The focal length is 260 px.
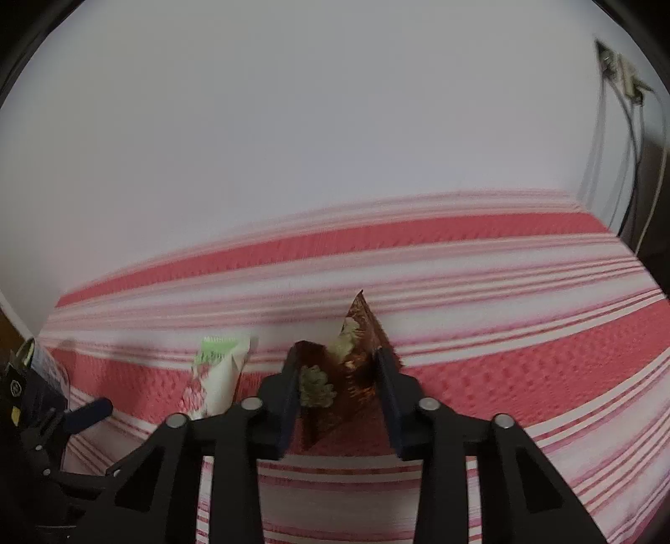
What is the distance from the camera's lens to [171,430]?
61 millimetres

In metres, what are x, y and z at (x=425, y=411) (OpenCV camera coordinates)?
(0.028, 0.038, 0.075)

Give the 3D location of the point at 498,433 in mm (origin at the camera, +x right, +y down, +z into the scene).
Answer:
(50, 43, 61)

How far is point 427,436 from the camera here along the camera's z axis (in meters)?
0.069

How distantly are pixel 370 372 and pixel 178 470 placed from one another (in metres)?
0.092

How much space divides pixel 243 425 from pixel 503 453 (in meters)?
0.078

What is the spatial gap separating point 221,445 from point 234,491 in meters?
0.017

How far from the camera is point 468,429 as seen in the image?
0.226ft

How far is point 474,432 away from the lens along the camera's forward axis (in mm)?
68

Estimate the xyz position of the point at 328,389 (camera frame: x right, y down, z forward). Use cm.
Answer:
(-0.4, 4.6, 11.9)

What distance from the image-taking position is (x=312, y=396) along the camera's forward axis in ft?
0.392

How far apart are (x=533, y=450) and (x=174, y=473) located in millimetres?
102

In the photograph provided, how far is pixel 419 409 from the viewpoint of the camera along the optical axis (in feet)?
0.251

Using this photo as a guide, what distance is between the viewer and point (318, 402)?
11.9 centimetres

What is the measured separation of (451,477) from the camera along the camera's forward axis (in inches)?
1.89

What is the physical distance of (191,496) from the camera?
4.9 cm
